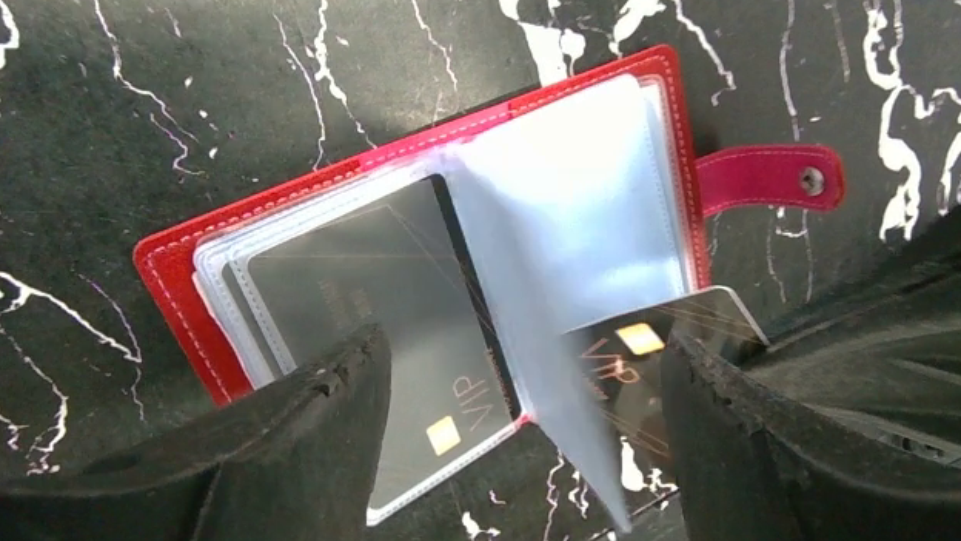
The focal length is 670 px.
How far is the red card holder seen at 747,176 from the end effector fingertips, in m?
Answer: 0.119m
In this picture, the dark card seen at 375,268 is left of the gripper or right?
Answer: Left
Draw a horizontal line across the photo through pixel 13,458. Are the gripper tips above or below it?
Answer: Above
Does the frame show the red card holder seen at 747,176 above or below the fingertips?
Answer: Above
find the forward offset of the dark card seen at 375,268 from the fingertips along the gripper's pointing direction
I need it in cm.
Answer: 2.6cm
